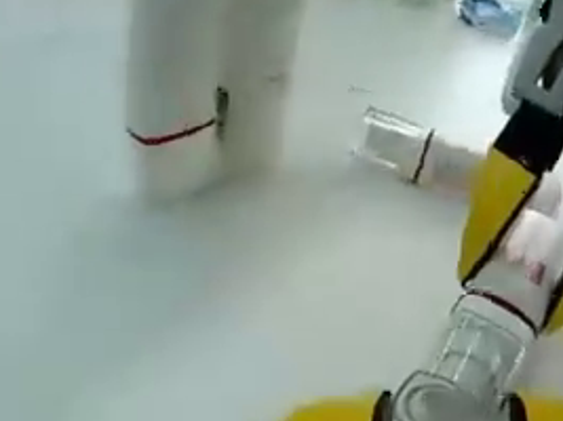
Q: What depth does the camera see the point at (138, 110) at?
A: ~17.2cm.
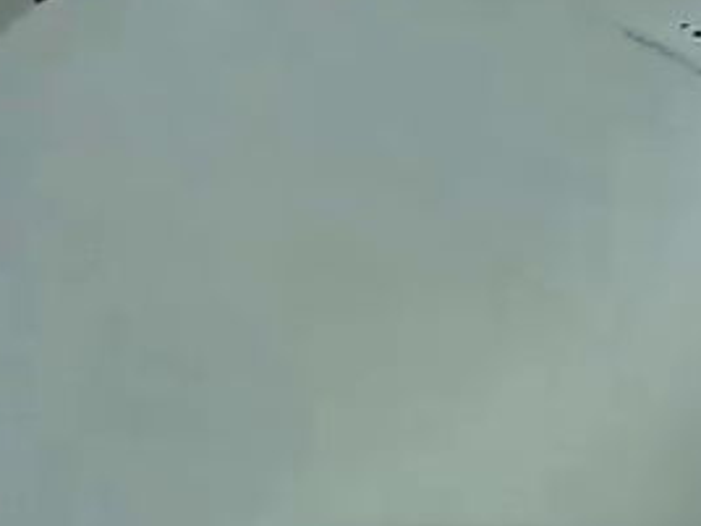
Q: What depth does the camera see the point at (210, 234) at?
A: ~19.7cm.
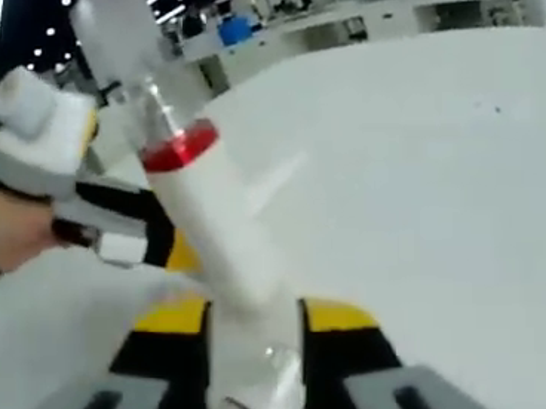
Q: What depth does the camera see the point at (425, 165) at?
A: ~28.9cm.
